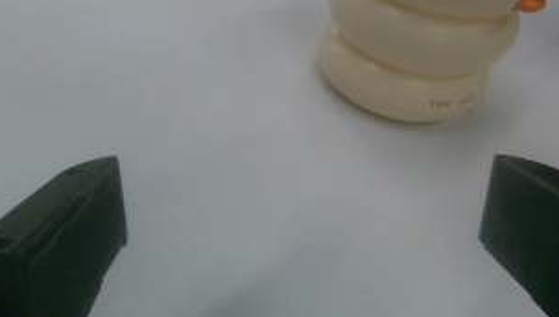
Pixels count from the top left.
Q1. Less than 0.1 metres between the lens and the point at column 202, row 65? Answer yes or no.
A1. No.

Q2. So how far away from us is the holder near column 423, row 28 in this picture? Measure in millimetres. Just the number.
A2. 188

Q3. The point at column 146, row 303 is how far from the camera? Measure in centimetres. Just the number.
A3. 14.4

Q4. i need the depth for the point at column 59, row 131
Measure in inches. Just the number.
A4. 7.6

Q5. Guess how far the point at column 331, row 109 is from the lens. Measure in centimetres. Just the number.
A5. 23.4

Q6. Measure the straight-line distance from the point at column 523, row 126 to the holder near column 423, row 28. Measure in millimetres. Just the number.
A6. 110

